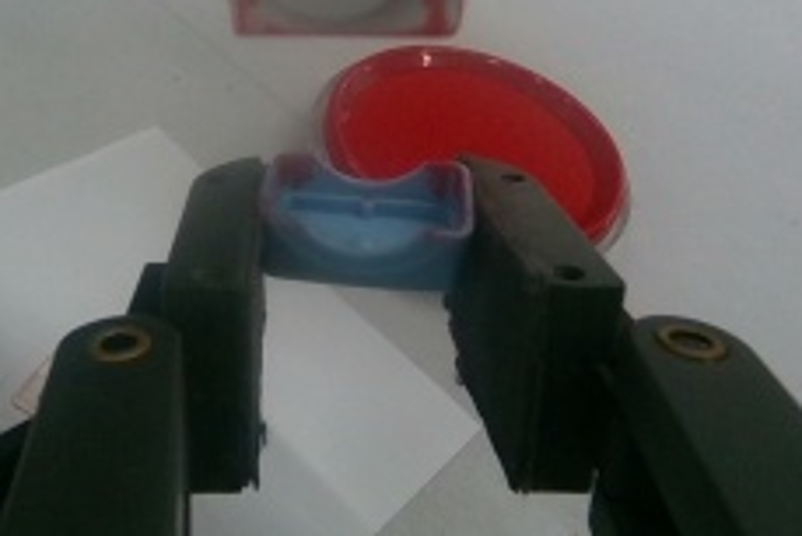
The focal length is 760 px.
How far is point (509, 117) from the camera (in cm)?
19.8
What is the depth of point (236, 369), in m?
0.07
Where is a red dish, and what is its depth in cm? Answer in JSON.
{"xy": [478, 134], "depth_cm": 19.2}
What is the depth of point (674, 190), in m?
0.21
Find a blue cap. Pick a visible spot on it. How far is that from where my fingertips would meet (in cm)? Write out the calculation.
Where the fingertips would meet: at (349, 222), depth ~ 11.2 cm
Blue cap: at (362, 222), depth ~ 8.3 cm
Forward = object depth - fingertip depth = 8.3 - 11.2 = -2.9 cm
Right of the fingertips ~ -0.1 cm
Down from the fingertips ~ -0.2 cm
Total distance = sqrt(forward**2 + right**2 + down**2) = sqrt((-2.9)**2 + (-0.1)**2 + (-0.2)**2) = 2.9 cm
